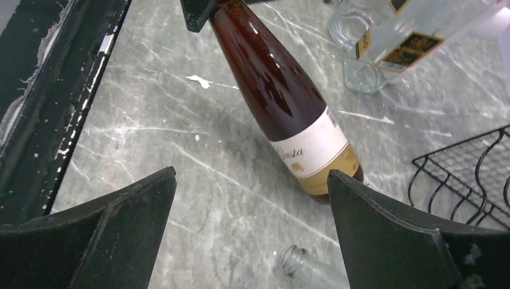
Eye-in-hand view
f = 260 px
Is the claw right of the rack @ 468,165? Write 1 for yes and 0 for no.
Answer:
0
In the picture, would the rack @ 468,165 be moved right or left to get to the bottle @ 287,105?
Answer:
left
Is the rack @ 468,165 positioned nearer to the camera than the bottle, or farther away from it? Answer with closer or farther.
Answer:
farther
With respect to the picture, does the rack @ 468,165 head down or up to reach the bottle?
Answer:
up
